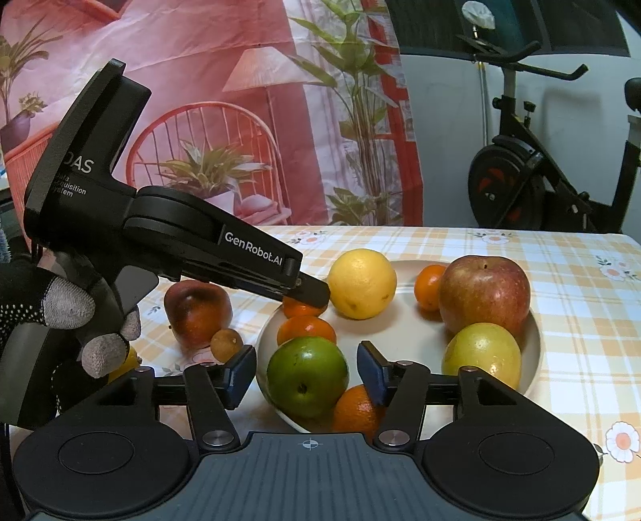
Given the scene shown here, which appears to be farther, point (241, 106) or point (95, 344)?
point (241, 106)

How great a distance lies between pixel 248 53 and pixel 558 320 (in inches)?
32.69

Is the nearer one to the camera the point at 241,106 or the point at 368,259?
the point at 368,259

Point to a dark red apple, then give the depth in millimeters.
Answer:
[197, 311], 224 millimeters

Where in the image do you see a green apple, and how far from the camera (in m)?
(307, 377), 0.144 m

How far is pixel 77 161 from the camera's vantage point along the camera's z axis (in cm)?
8.7

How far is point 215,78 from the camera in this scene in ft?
1.96

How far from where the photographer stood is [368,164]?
0.86 meters

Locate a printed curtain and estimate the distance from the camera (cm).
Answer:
(240, 100), 64.8 cm

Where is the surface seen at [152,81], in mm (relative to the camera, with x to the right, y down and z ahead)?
(-375, -484, 534)

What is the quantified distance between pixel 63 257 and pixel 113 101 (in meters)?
0.07

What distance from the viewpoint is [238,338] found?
22.8 cm

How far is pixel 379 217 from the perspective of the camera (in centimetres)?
94.2

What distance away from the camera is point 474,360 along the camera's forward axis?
4.92 inches

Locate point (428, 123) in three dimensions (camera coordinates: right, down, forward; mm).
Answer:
(590, -760, 1222)

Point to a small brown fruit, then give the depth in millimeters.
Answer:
(226, 344), 219 millimeters

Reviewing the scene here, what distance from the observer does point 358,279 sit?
0.21 meters

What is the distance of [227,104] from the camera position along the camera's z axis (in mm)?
639

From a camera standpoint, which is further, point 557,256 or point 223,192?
point 223,192

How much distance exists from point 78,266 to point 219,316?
0.445 ft

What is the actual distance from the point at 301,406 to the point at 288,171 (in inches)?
28.75
